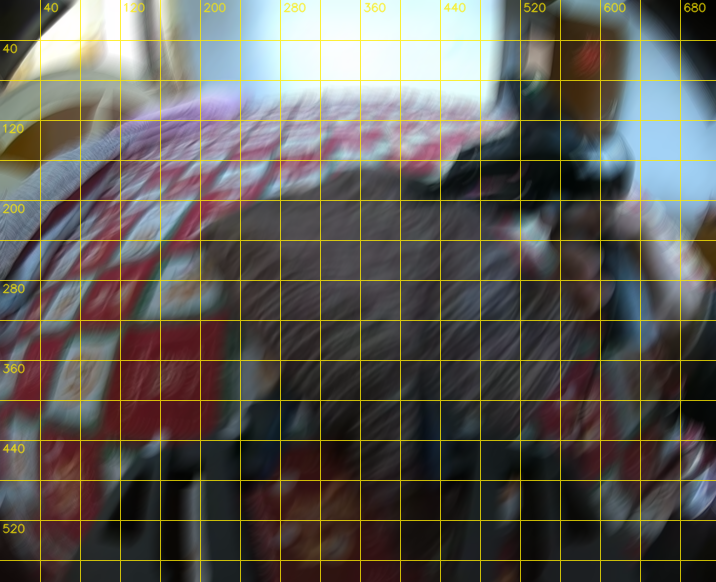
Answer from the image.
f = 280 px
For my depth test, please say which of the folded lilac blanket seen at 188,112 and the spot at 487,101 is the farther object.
The spot at 487,101 is the farther one.
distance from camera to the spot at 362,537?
10.0 cm, roughly.
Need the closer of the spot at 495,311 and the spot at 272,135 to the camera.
The closer one is the spot at 495,311.
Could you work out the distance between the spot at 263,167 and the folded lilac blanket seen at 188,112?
I get 68.5 cm.
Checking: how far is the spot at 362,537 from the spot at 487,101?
It comes to 279.2 cm.
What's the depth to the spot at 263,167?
Its depth is about 38.2 cm.
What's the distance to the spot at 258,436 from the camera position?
Looks like 7.2 cm.
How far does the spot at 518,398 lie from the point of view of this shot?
Looks like 12.7 cm.
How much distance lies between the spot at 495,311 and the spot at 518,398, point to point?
Roughly 5.3 cm in a straight line.
